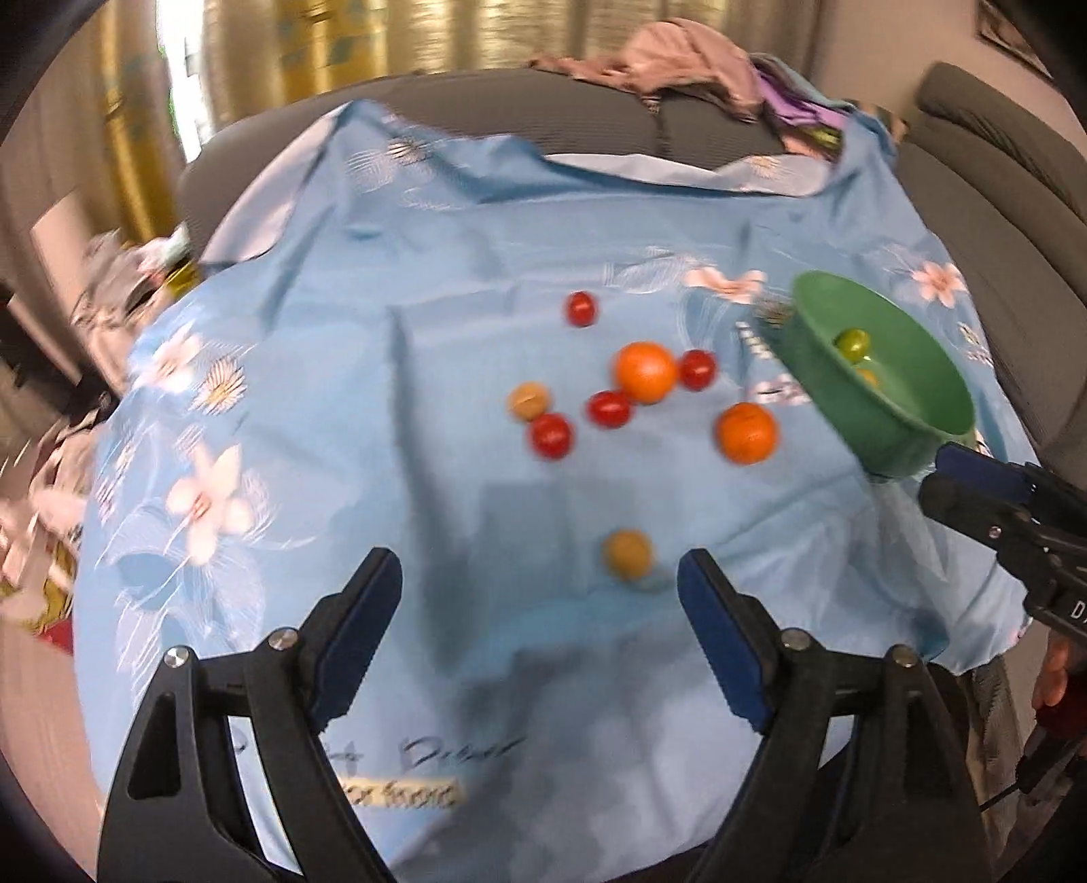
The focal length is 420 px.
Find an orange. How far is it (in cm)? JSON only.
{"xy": [647, 372], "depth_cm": 26.8}
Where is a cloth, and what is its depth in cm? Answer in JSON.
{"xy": [314, 409], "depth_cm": 26.6}
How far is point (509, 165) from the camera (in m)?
0.471
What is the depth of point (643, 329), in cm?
34.2
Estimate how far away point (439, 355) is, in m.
0.310
